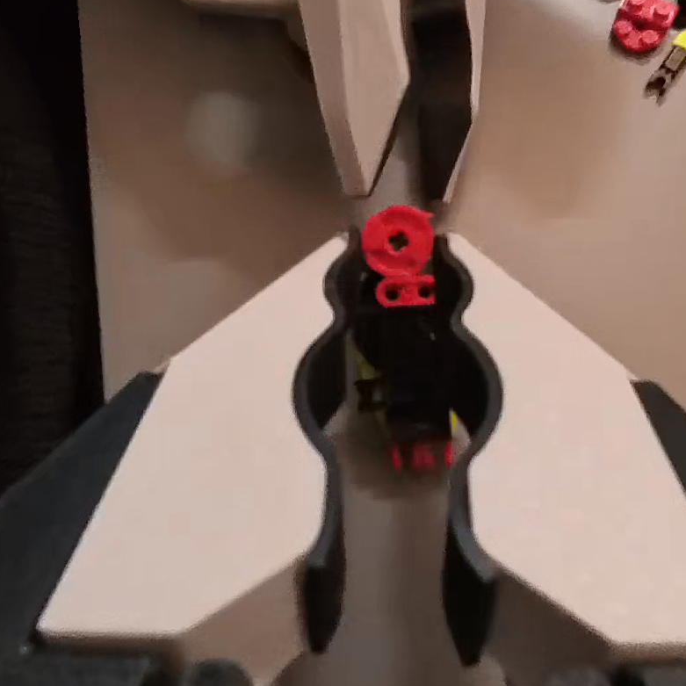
Looking at this photo, is pixel x=668, y=409 or pixel x=560, y=103 farther from where the picture was taken?
pixel x=560, y=103
What's the camera depth reading for pixel x=628, y=523? Give it in centimeters.
7.3
How do pixel x=317, y=637 and pixel x=15, y=160 compare, which is closer to the camera?
pixel x=317, y=637
Quick one: depth of pixel x=182, y=681? Give it in centimeters.
6.5
